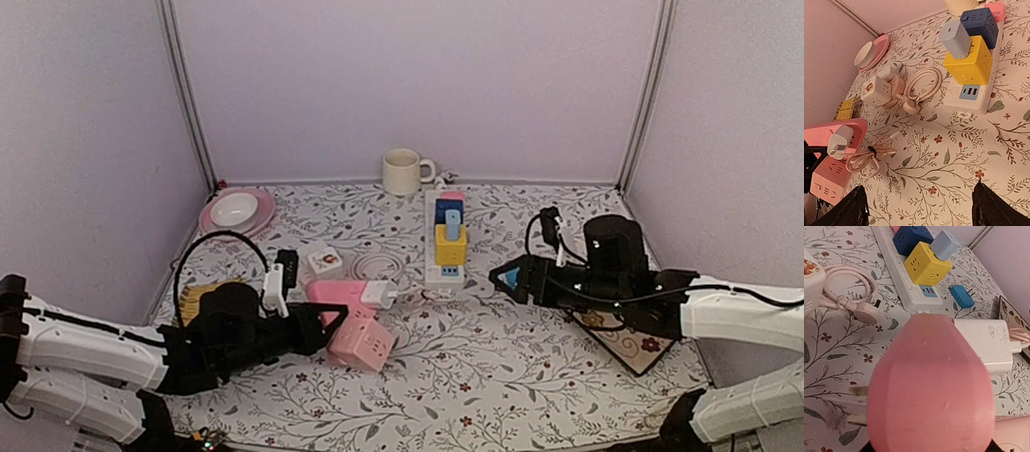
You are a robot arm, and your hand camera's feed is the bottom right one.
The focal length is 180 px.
Operator: Width across the blue plug at (x=962, y=296), please.
A: 1.6 cm B: 0.8 cm C: 6.9 cm D: 3.3 cm
Robot: C
Operator: Distance of the white plug at (x=986, y=343) from the lens?
A: 18.1 cm B: 26.3 cm C: 12.4 cm D: 8.6 cm
Robot: C
Operator: Distance between the white power strip at (x=892, y=262) and the white plug at (x=986, y=343) please
A: 14.6 cm B: 28.4 cm
Robot: B
